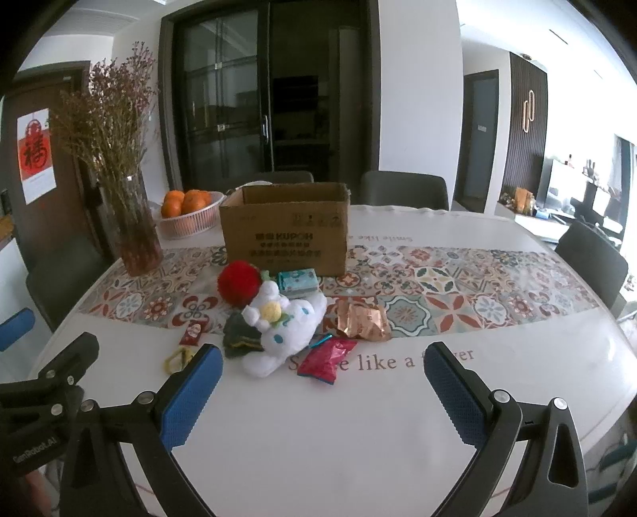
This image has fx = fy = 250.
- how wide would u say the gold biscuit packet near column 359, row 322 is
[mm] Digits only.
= 49
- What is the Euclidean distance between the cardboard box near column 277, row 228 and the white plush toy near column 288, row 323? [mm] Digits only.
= 193
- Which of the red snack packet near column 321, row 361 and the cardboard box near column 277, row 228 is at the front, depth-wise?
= red snack packet
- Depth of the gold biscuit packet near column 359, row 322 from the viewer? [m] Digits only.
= 0.344
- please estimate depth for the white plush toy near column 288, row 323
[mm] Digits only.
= 291
